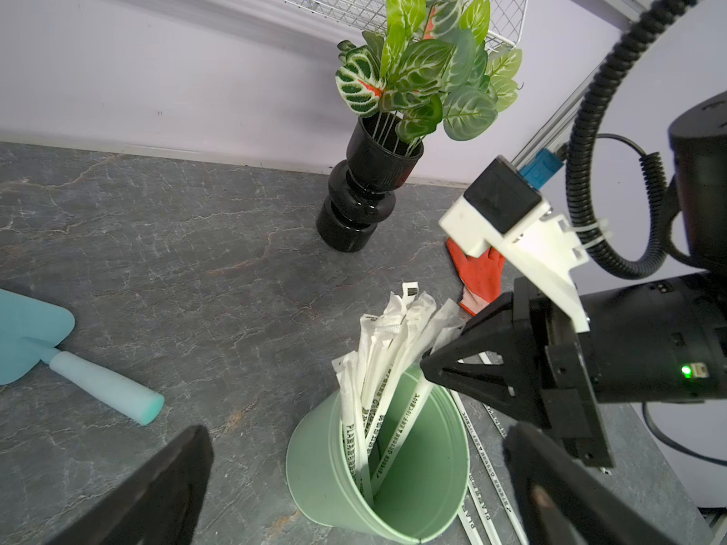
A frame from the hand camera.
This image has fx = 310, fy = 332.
the spot at 116,437 depth from viewpoint = 26.8 centimetres
the spot at 120,171 range from camera = 40.1 centimetres
the spot at 93,260 camera distance = 33.3 centimetres
camera range to the spot at 656,32 = 10.3 centimetres
deeper object, the spot at 344,250 vs the spot at 288,411 = The spot at 344,250
distance camera to the spot at 36,310 = 28.4 centimetres
